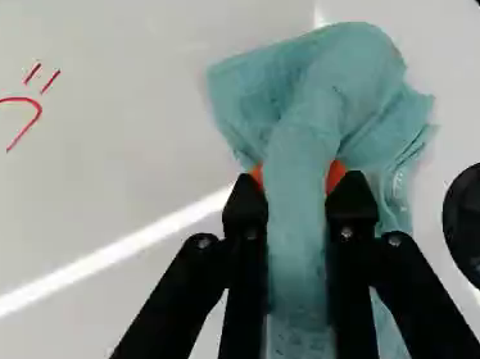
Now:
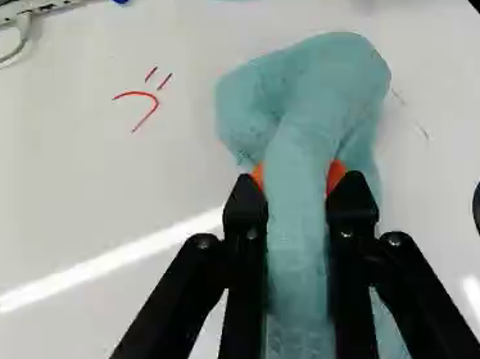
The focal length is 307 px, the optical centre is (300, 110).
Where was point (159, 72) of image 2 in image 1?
[43, 70]
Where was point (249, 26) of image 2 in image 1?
[161, 3]
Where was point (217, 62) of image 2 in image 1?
[119, 52]
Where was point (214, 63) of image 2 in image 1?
[115, 53]
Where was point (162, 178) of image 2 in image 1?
[45, 210]
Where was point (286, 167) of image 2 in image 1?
moved
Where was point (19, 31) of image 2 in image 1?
out of view
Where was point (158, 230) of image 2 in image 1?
[39, 278]
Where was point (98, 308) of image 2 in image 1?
out of view
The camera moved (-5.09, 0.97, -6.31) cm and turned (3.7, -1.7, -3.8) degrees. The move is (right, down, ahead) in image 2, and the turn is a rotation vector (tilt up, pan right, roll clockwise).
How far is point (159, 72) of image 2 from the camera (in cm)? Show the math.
Match in image 1: (43, 70)
Lens distortion: small
With the camera's turn undone = (43, 70) rotated by (-3.7, 1.7, 3.8) degrees = (62, 75)
Parallax in x = 62 - 159 = -97 px
Pixels from centre = 62 - 300 = -238 px
Depth = (focal length * move right - pixels from centre * move ahead) / parallax = (307 * (-5.09) - (-238) * (-6.31)) / (-97) = (-1562.63 - 1501.78) / (-97) = -3064.41 / (-97) = 31.6 cm
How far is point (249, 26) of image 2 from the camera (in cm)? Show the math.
Match in image 1: (161, 3)
Lens distortion: small
With the camera's turn undone = (161, 3) rotated by (-3.7, 1.7, 3.8) degrees = (181, 18)
Parallax in x = 181 - 249 = -68 px
Pixels from centre = 181 - 300 = -119 px
Depth = (focal length * move right - pixels from centre * move ahead) / parallax = (307 * (-5.09) - (-119) * (-6.31)) / (-68) = (-1562.63 - 750.89) / (-68) = -2313.52 / (-68) = 34.0 cm
